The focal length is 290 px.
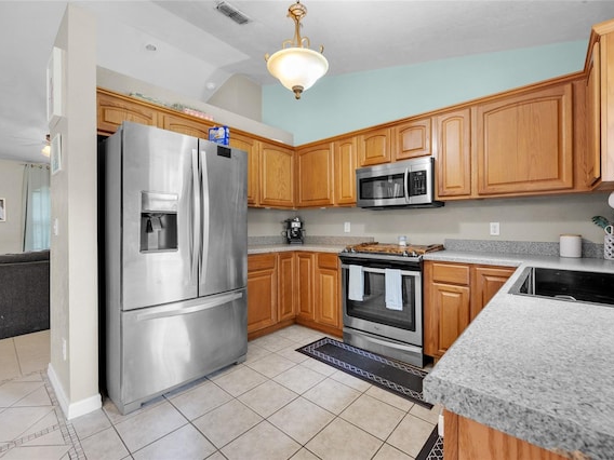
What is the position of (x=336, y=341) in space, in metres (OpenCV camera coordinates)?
(0.31, 1.17, 3.06)

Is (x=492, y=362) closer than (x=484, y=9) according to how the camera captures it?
Yes

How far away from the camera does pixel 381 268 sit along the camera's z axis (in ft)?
8.86

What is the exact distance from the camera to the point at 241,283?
254 centimetres

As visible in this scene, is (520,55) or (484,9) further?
(520,55)

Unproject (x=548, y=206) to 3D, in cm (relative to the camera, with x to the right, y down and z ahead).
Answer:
(203, -20, 245)

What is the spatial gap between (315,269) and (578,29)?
2977mm

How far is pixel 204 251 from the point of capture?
224 centimetres

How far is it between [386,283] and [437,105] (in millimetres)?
1901

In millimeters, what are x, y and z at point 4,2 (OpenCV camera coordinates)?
(-2532, -1908, 2462)

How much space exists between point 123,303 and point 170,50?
2965 mm

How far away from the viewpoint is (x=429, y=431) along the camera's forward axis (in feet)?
5.65

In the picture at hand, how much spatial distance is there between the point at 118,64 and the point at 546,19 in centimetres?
417

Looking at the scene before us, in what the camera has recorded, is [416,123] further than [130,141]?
Yes

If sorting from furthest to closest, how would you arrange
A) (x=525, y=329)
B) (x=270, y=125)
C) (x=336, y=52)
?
(x=270, y=125) → (x=336, y=52) → (x=525, y=329)

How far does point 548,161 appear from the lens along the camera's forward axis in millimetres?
2217

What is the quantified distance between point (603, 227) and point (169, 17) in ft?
13.6

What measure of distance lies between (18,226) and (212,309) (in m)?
7.02

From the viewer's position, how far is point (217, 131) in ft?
9.11

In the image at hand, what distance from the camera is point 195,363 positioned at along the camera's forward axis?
220 cm

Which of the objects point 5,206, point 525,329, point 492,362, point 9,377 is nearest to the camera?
point 492,362

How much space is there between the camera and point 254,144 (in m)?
3.41

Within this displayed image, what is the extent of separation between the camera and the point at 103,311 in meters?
2.12
